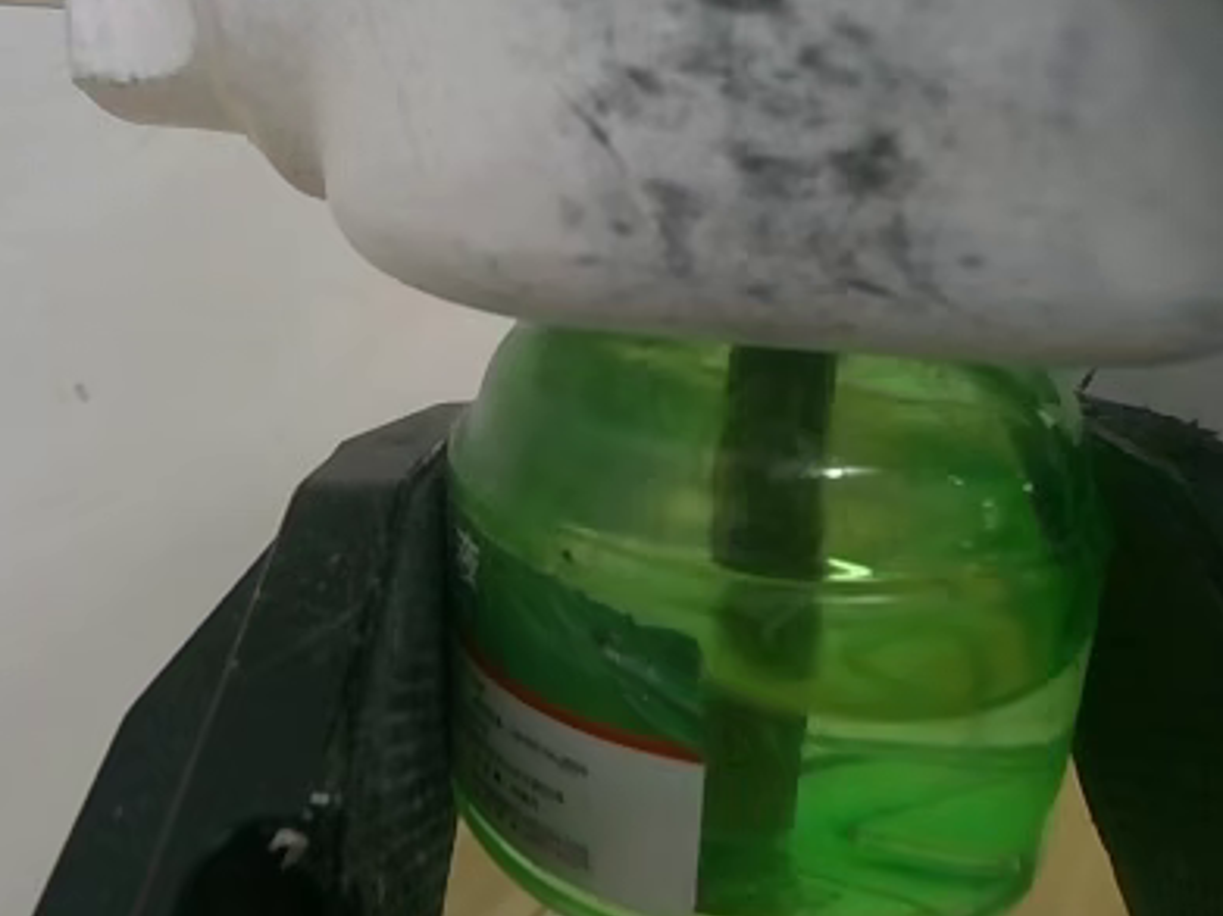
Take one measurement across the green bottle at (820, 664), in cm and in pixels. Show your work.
Physical span ≈ 3.7 cm
Endpoints: (456, 632), (1079, 688)
Span in the image = √((1079 - 456)² + (688 - 632)²) = 626 px
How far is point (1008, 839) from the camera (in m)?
0.072
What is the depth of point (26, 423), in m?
0.203
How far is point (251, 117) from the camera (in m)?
0.066
